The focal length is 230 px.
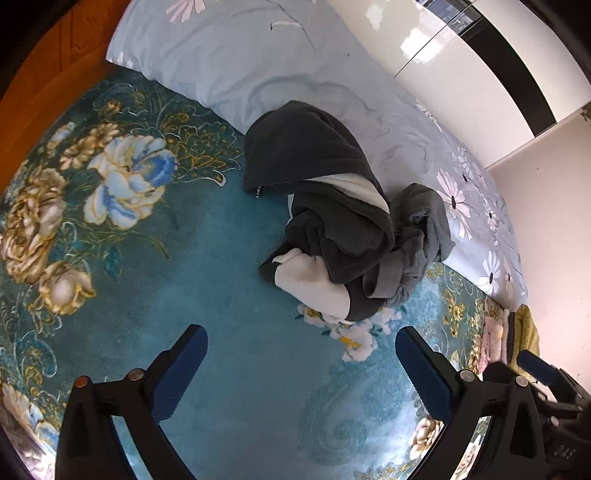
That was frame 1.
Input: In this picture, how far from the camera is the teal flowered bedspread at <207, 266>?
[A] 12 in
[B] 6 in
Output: A
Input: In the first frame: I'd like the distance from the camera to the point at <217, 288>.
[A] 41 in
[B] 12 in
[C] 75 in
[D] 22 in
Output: B
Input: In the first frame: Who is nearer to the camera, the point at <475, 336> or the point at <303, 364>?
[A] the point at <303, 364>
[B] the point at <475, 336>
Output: A
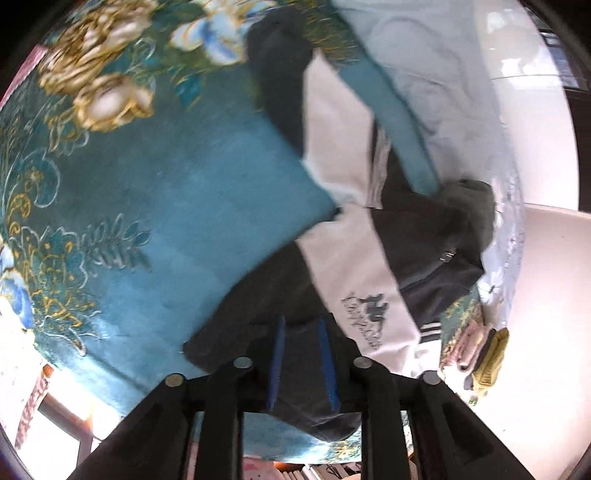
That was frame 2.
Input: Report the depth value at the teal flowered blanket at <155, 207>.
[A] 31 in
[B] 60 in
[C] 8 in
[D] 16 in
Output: C
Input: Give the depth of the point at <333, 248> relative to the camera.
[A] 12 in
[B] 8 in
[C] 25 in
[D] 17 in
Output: A
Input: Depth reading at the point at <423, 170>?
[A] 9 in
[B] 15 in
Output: B
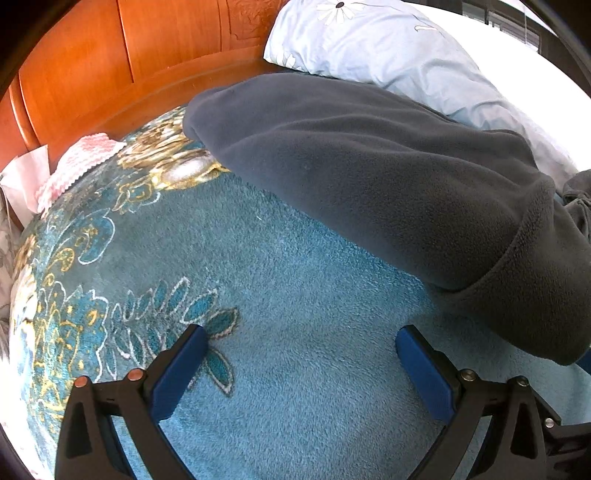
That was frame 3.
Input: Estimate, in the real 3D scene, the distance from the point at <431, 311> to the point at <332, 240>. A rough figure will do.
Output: 3 in
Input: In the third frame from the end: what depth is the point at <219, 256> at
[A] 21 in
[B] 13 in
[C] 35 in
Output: B
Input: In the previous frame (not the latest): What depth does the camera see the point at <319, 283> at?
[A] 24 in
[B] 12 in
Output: B
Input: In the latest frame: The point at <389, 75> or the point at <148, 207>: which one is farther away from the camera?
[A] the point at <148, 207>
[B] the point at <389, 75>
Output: B
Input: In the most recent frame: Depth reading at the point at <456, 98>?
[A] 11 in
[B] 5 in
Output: A
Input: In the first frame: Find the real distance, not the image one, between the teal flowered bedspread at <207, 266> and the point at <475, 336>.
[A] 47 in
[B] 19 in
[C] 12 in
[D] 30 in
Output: D
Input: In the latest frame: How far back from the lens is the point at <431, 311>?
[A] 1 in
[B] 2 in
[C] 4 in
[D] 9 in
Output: C
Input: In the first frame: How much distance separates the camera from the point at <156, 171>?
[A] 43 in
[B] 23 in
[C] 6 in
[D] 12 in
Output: D
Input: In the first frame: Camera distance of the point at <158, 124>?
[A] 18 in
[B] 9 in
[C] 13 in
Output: C
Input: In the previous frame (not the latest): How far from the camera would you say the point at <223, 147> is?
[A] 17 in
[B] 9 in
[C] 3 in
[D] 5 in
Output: B
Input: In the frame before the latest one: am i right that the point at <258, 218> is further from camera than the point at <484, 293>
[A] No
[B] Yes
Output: A
